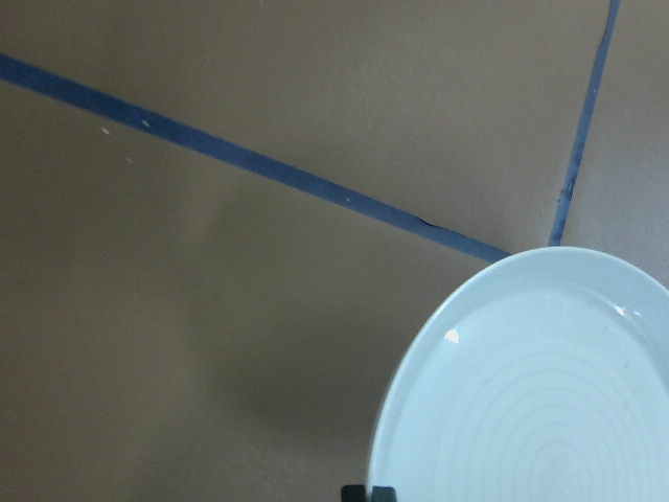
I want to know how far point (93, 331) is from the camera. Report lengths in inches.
8.2 in
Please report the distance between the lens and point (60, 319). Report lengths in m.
0.203 m
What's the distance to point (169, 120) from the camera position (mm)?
217 mm
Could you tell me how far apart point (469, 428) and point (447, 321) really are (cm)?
4.3 cm
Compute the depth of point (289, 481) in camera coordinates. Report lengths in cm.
24.8 cm
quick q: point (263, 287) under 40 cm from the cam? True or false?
true
